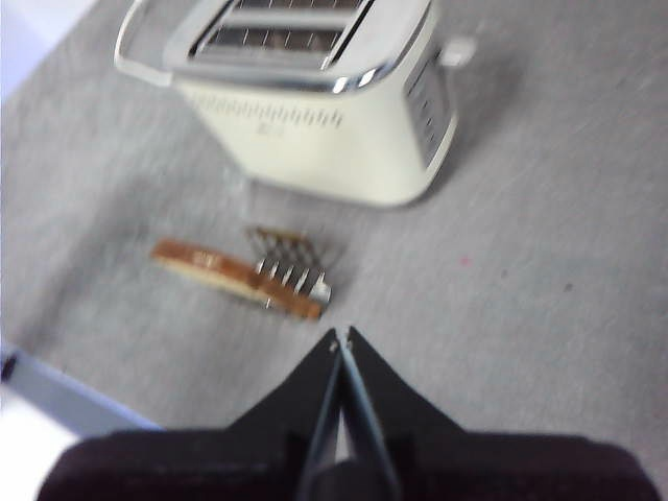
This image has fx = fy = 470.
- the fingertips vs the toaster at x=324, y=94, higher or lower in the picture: lower
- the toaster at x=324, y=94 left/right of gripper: left
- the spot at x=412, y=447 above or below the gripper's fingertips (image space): below
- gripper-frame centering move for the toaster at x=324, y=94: 0.014 meters left and 0.052 meters up
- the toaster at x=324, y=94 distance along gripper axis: 0.279 meters
